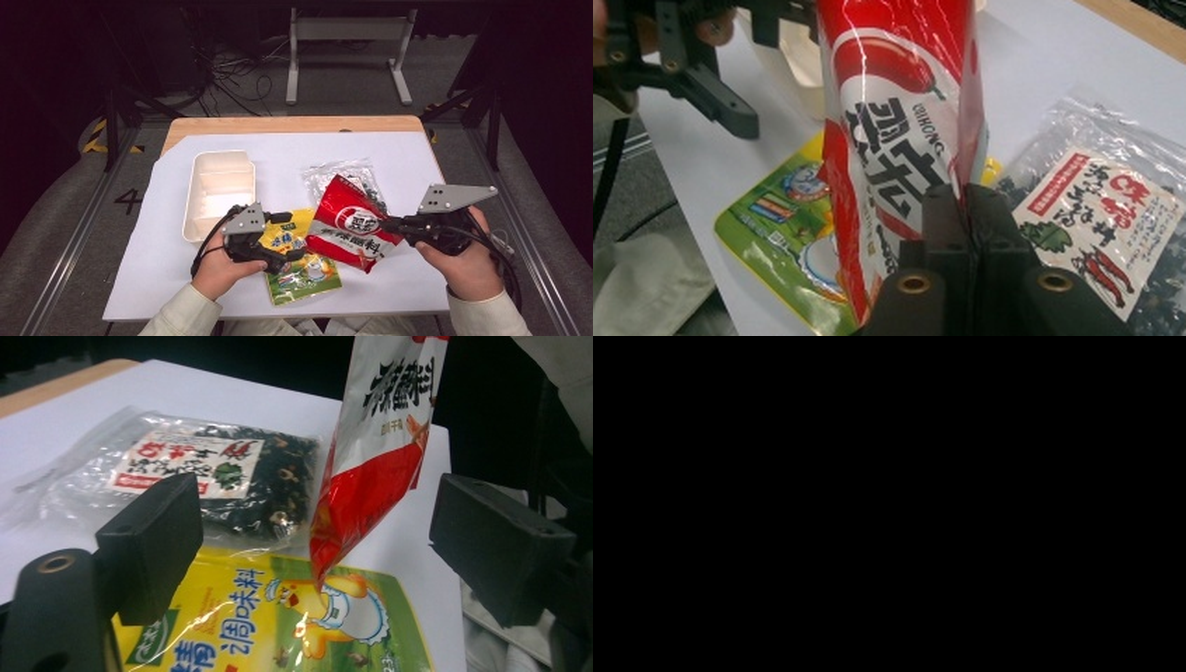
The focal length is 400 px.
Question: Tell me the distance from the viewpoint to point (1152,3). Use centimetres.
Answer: It's 163.8 centimeters away.

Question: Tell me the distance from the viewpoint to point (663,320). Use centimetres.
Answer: It's 30.9 centimeters away.

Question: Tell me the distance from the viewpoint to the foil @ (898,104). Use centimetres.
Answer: It's 12.9 centimeters away.

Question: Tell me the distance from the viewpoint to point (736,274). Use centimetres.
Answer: It's 30.6 centimeters away.

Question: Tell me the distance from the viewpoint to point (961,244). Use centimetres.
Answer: It's 7.9 centimeters away.

